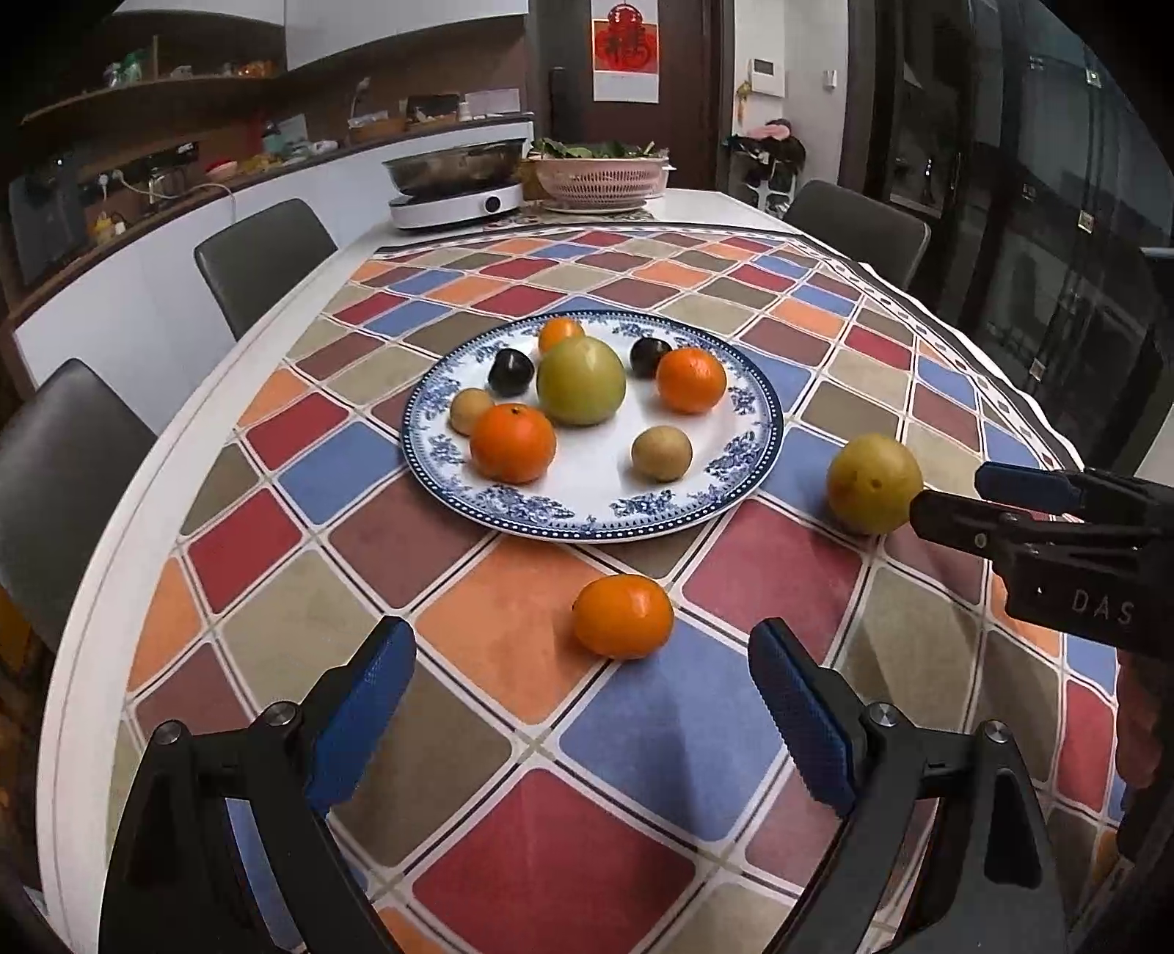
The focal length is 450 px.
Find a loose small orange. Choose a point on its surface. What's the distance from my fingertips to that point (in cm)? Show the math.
Where the fingertips would meet: pixel (581, 616), depth ≈ 13.1 cm
Loose small orange: pixel (622, 615), depth ≈ 14.4 cm
Ahead = object depth - fingertip depth = 14.4 - 13.1 = 1.3 cm
Right of the fingertips ≈ 1.4 cm
Down from the fingertips ≈ 0.3 cm
Total distance = √(ahead² + right² + down²) = √(1.3² + 1.4² + 0.3²) = 1.9 cm
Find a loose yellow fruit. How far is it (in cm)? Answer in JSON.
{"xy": [874, 483], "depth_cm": 16.4}
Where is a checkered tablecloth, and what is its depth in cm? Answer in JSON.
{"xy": [514, 867], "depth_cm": 10.6}
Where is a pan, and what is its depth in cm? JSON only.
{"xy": [458, 169], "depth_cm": 56.4}
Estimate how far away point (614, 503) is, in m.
0.199
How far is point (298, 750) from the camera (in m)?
0.061
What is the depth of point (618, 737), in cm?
13.8
